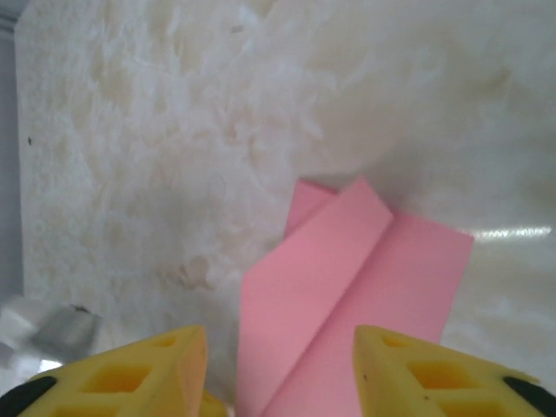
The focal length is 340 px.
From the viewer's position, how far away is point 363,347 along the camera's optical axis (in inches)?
3.26

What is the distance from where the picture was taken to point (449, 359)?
0.070 m

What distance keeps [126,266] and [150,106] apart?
154mm

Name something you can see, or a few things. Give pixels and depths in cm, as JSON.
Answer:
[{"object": "paper", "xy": [347, 295], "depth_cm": 17.7}]

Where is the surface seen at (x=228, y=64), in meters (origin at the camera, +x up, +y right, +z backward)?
(0.101, -0.035, -0.234)

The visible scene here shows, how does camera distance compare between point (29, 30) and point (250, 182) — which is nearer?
point (250, 182)

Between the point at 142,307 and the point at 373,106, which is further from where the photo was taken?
the point at 142,307

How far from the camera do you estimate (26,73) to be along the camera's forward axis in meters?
0.547

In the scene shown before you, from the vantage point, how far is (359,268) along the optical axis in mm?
161

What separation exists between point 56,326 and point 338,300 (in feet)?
0.453

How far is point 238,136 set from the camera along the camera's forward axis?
22.8cm

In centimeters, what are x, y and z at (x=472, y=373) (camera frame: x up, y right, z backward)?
(-3.1, 3.7, -6.4)

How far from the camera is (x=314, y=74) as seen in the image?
189 mm

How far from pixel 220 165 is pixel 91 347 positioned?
13.3 centimetres

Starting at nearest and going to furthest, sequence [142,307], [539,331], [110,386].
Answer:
[110,386] → [539,331] → [142,307]

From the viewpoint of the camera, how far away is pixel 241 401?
21.1cm

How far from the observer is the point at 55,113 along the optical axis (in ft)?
1.510

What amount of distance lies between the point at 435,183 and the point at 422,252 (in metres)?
0.031
